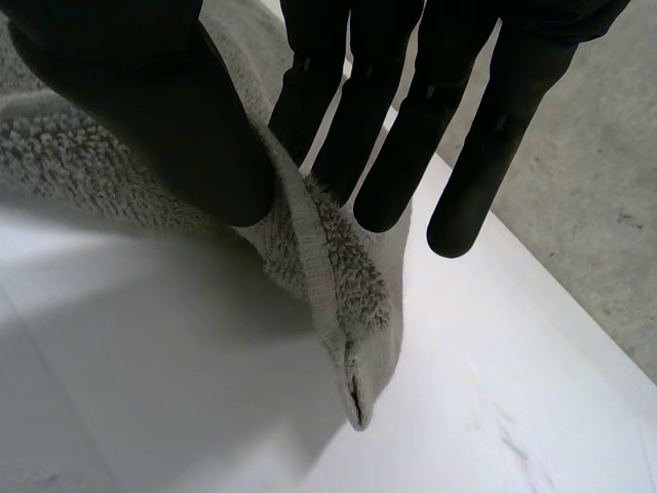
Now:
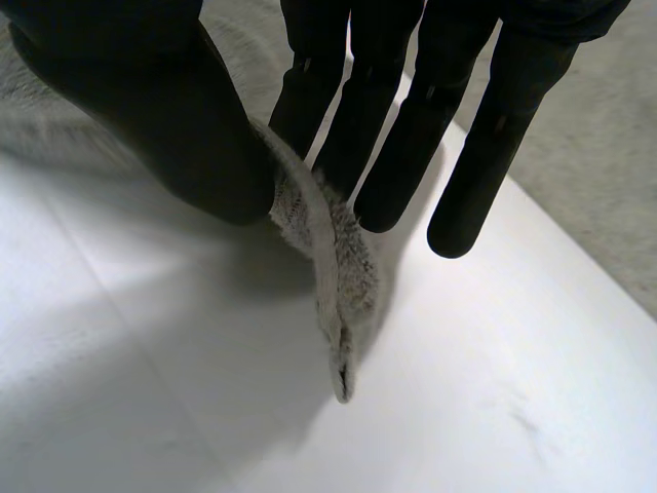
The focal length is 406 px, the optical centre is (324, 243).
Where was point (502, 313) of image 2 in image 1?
[481, 325]
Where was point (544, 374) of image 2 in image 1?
[527, 392]
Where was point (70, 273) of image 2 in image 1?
out of view
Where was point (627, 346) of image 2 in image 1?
[599, 368]
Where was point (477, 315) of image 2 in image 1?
[456, 325]
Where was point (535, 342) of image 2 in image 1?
[515, 357]
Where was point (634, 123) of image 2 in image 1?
[598, 147]
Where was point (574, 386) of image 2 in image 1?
[556, 406]
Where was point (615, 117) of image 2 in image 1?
[580, 140]
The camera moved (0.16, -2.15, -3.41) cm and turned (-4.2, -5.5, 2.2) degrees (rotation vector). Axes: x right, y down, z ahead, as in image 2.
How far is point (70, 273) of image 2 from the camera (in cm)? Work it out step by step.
Same point in image 1: out of view, so can't triangulate
Depth ≈ 15.0 cm
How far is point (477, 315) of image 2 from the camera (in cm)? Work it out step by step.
Same point in image 1: (456, 325)
Lens distortion: small
Corrected for the turn = (456, 325) rotated by (4.2, 5.5, -2.2) degrees = (501, 291)
Disparity in x = 501 − 477 = 24 px
Pixels from centre = 501 − 324 = 177 px
Depth = (focal length × move right − pixels from centre × move ahead) / disparity = (406 × 0.16 − 177 × (-3.41)) / 24 = (64.96 − (-603.57)) / 24 = 668.53 / 24 = 27.9 cm
